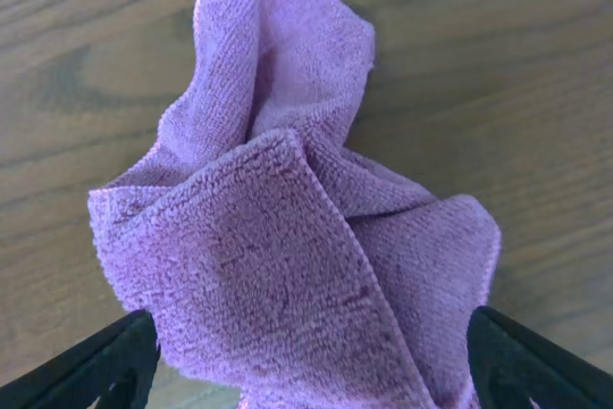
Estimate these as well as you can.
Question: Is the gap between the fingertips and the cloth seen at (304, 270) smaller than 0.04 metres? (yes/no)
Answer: Yes

